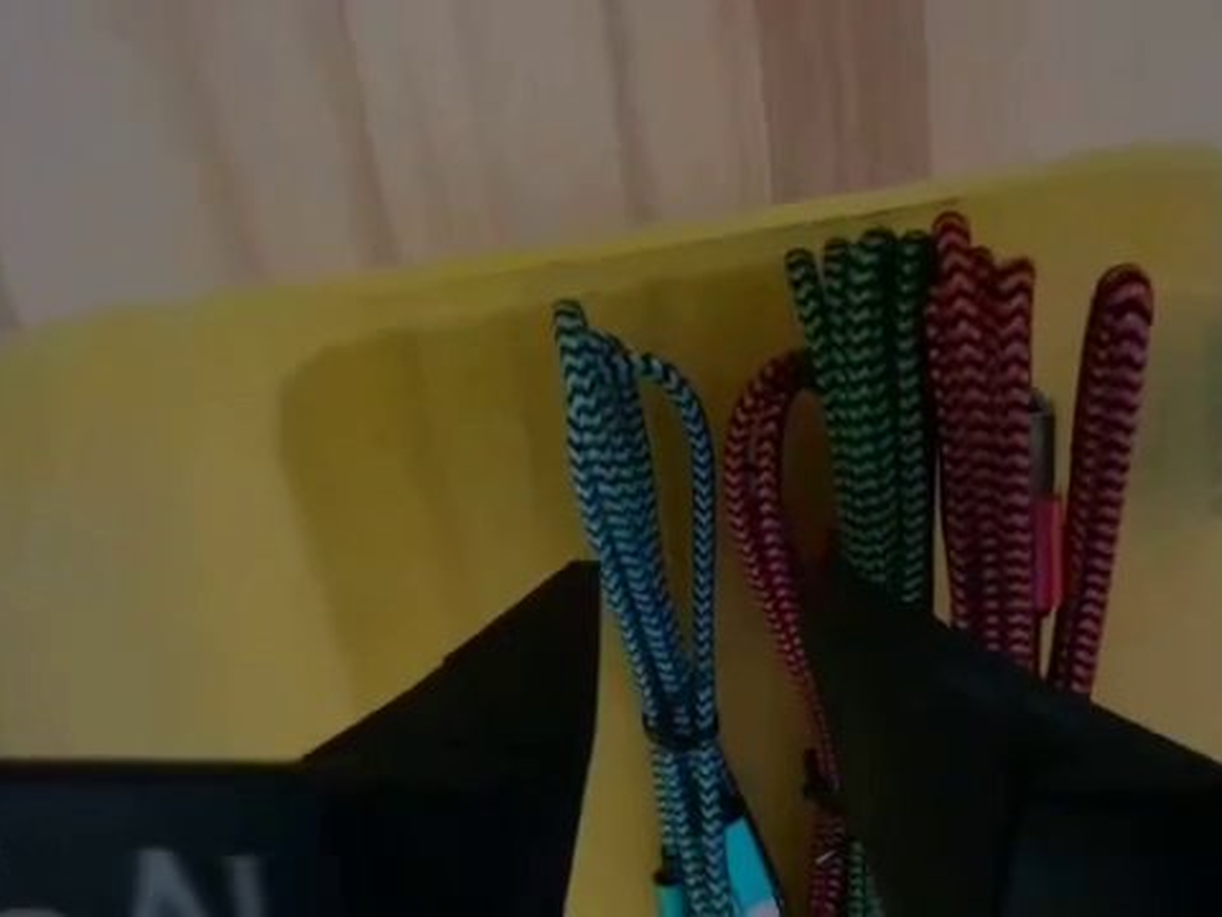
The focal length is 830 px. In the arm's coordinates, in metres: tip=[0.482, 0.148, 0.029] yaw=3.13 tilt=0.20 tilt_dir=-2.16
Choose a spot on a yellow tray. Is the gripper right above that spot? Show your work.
Yellow tray: pixel (238, 500)
Where the gripper would land: (702, 571)
Gap right in the image ≈ -0.071 m
Gap up in the image ≈ 0.010 m
Image right, in the arm's axes = (cos(yaw), sin(yaw)) = (cos(3.13), sin(3.13)) = (-1.000, 0.012)
Image up, in the arm's axes = (-sin(yaw), cos(yaw)) = (-0.012, -1.000)
Move = gap right × image right + gap up × image up = -0.071 × (-1.000, 0.012) + 0.010 × (-0.012, -1.000) = (0.071, -0.011) m
New position = tip + move = (0.482, 0.148) + (0.071, -0.011) = (0.553, 0.137) m
Distance to move = √(0.071² + (-0.011)²) = 0.072 m
Lined up (within 0.02 m)? 0.072 ≥ 0.02, so no
